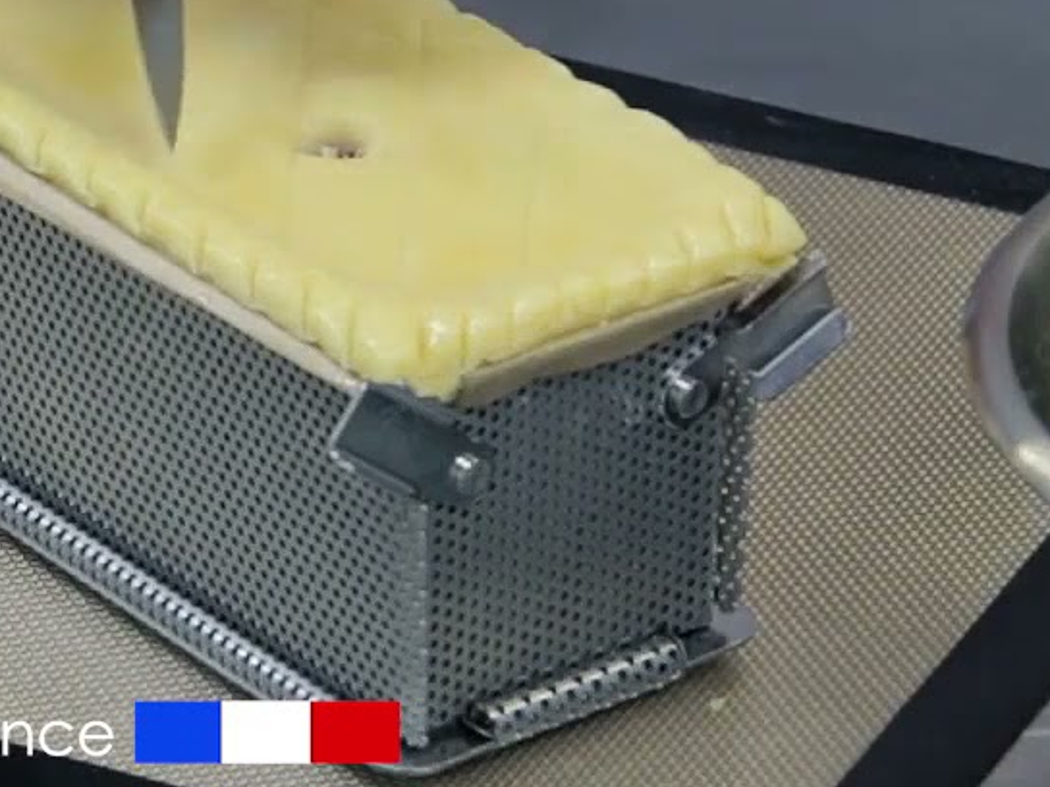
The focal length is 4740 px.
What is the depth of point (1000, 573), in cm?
76.7
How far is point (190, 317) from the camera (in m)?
0.742
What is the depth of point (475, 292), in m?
0.714
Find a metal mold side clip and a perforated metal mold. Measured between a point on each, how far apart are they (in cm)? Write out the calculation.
Metal mold side clip: at (765, 344), depth: about 73.5 cm
Perforated metal mold: at (14, 325), depth: about 77.6 cm
Gap across the image: about 11.7 cm
Depth gap = 77.6 - 73.5 = 4.1 cm
Distance = sqrt(gap across the image^2 + depth gap^2) = sqrt(11.7^2 + 4.1^2) = 12.4 cm
